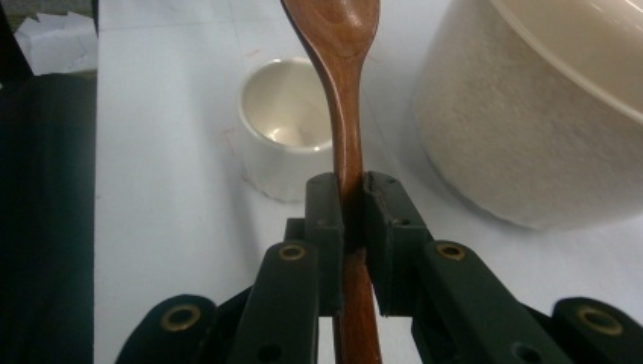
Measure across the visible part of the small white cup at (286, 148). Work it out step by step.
Actual size ≈ 8.6 cm
Edge pixels: (278, 59), (292, 201)
Size in pixels = √((292 - 278)² + (201 - 59)²) = 143 px
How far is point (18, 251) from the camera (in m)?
0.257
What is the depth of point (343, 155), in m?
0.097
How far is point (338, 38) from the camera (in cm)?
9.6
